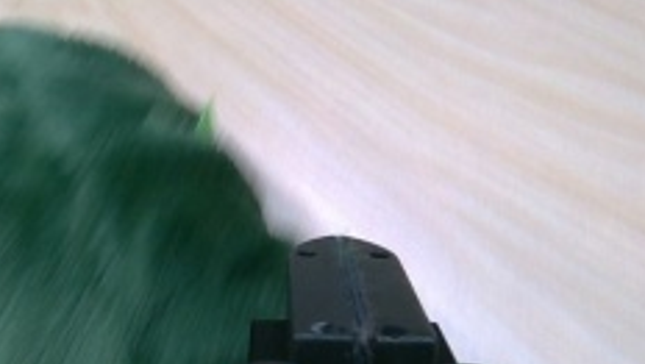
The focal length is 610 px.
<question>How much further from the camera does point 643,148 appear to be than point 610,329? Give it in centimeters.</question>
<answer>Just about 3.9cm.</answer>
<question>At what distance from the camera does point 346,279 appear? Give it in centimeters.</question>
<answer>9.0cm from the camera.</answer>
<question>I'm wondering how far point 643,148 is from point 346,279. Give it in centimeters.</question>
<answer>That's roughly 15.1cm.</answer>
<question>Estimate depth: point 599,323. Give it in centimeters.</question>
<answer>Roughly 16.4cm from the viewpoint.</answer>
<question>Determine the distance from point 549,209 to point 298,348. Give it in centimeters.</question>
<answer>That's roughly 13.6cm.</answer>
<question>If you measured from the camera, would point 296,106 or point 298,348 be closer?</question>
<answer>Looks like point 298,348.</answer>
